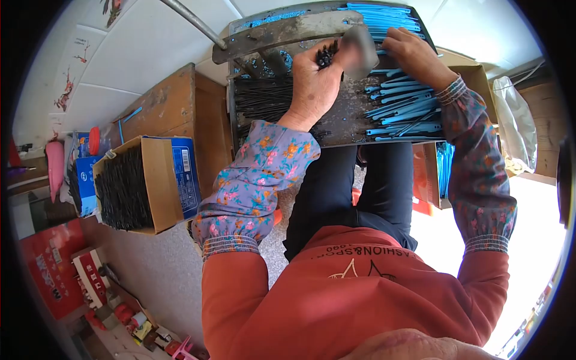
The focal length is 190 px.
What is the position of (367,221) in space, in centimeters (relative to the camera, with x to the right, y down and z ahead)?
(17.7, 9.3, 39.1)

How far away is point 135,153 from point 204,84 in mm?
330

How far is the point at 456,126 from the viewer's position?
0.18 m

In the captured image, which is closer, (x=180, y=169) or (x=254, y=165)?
(x=254, y=165)

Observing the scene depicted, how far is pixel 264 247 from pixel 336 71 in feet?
3.52

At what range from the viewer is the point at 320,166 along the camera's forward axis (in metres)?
0.43

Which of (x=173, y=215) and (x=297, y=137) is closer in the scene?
(x=297, y=137)

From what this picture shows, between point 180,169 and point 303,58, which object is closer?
point 303,58

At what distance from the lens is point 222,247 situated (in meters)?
0.22

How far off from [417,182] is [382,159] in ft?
0.89

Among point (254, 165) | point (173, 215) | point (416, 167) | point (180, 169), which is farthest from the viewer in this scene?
point (416, 167)

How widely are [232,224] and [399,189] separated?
0.37m

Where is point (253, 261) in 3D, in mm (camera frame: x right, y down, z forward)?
(-47, 104, 221)

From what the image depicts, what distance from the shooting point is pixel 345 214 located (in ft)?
1.36

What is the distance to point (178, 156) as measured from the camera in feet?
1.15

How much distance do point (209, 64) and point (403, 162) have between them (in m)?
0.62

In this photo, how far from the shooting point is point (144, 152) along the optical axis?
0.25 meters

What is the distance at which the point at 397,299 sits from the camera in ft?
0.46

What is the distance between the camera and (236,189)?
23.3cm

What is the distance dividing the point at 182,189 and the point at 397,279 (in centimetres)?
42.9

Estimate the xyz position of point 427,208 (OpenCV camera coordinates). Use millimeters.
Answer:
(575, 112, 609)

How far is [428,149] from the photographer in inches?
16.28

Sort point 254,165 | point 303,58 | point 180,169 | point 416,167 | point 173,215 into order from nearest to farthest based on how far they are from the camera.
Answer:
point 303,58 < point 254,165 < point 173,215 < point 180,169 < point 416,167
